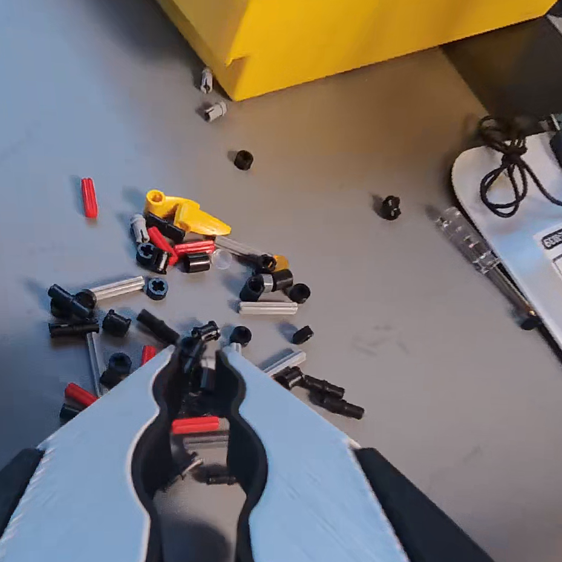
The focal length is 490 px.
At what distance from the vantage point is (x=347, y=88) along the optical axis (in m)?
0.290

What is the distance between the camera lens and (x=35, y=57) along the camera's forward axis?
0.722 feet

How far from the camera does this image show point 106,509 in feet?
0.232

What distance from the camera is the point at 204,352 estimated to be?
0.545 ft

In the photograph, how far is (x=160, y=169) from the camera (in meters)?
0.212

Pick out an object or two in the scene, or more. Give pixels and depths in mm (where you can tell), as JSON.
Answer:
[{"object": "black pin", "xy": [201, 336], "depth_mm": 169}, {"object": "clear-handled screwdriver", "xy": [474, 253]}]

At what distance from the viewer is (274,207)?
22.5 cm

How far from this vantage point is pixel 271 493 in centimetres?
7.9

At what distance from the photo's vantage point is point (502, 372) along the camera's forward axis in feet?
0.728
